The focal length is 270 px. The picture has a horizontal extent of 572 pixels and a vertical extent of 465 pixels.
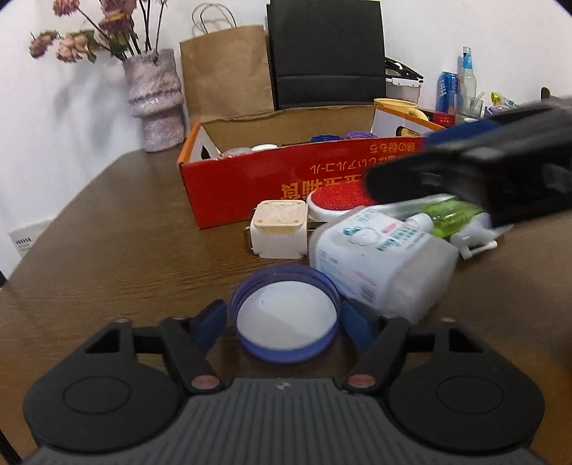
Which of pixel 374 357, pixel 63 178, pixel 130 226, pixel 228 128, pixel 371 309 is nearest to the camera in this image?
pixel 374 357

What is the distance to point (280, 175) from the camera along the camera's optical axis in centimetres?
24.0

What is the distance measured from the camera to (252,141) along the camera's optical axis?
0.430 metres

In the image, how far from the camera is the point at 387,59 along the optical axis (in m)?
0.508

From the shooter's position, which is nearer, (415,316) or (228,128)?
(415,316)

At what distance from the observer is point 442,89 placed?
0.595 m

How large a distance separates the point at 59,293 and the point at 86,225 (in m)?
0.138

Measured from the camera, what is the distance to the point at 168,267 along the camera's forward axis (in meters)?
0.214

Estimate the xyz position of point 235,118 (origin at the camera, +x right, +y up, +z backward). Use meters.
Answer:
(-0.080, 0.196, -0.402)

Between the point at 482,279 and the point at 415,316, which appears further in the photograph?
the point at 482,279

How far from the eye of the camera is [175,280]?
20.0 cm

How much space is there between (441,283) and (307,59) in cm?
52.3

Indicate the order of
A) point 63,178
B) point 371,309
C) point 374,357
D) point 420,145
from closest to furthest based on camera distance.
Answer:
1. point 374,357
2. point 371,309
3. point 420,145
4. point 63,178

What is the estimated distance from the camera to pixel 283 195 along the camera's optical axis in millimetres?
254

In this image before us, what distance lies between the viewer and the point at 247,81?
517 millimetres

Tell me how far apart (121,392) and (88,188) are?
527 mm

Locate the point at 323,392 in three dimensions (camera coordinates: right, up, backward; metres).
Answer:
(0.009, -0.037, -0.056)

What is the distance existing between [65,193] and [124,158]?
1.138ft

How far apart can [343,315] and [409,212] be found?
0.418 ft

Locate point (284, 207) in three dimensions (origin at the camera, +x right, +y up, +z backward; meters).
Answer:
(0.000, 0.025, -0.215)

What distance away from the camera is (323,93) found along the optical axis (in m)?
0.518

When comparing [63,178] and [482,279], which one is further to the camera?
[63,178]

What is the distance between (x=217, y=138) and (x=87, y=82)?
0.512m
